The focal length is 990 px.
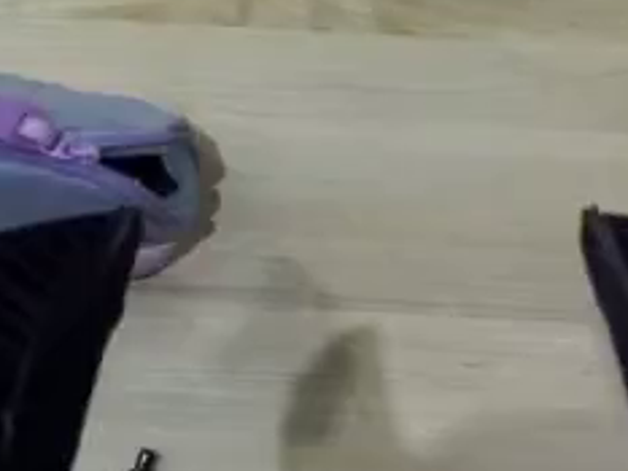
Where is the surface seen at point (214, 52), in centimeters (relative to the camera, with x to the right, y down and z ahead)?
(-4.9, -9.1, 48.5)

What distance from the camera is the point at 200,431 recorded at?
449 millimetres

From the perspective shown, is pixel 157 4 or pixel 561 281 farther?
pixel 157 4

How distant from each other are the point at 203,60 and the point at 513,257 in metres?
0.178

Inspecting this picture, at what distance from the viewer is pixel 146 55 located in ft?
1.597

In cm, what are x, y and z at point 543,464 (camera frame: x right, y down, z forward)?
(10.0, 9.9, 43.6)

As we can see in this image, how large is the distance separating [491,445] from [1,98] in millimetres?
252

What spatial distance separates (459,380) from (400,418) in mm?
31

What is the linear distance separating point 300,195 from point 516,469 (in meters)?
0.156

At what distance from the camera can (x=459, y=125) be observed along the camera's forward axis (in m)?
0.469

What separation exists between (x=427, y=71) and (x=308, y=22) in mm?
64

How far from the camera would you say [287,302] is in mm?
458

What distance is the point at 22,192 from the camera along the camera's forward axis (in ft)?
1.275

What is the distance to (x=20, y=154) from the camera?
0.378 m

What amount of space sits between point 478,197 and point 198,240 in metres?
0.133

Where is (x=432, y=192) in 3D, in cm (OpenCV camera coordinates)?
(5.6, -2.1, 46.4)

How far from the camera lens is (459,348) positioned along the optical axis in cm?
44.8

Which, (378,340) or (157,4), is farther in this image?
(157,4)

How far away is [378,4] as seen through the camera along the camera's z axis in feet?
1.591

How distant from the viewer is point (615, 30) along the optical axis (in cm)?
47.3
